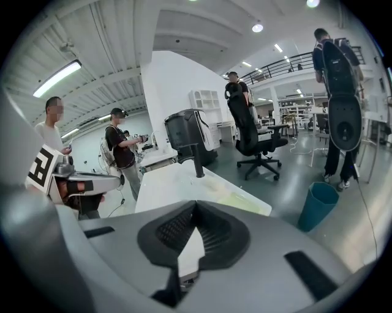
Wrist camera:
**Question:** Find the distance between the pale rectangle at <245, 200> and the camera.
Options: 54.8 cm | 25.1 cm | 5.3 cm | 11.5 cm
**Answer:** 25.1 cm

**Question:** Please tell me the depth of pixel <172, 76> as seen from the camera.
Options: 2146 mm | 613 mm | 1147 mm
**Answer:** 2146 mm

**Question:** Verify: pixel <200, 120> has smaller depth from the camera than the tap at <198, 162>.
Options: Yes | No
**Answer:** No

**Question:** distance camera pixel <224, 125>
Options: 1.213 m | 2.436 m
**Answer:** 2.436 m

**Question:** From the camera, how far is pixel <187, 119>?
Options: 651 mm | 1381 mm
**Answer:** 1381 mm

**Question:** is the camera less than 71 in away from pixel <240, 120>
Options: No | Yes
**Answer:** Yes

